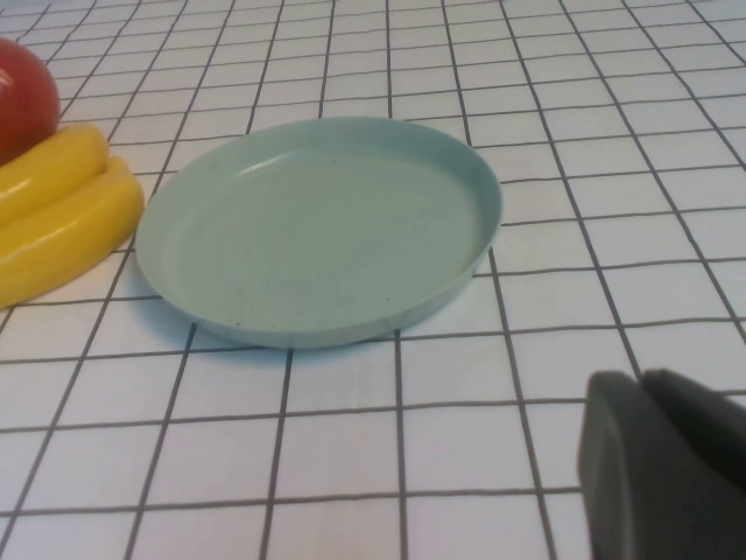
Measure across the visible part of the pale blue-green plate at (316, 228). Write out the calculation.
Real size ~ 18.8 cm
Edge pixels: (136, 250), (501, 216)
Size in the image = sqrt((501 - 136)**2 + (250 - 216)**2) = 367 px
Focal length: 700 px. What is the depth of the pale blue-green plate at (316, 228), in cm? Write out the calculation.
Depth = focal length * real size / size in the image = 700 * 18.8 / 367 = 35.9 cm
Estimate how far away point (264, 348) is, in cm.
32.4
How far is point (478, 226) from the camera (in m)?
0.369
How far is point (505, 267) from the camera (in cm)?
35.3
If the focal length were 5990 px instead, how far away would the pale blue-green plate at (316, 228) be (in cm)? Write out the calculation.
Depth = focal length * real size / size in the image = 5990 * 18.8 / 367 = 306.8 cm
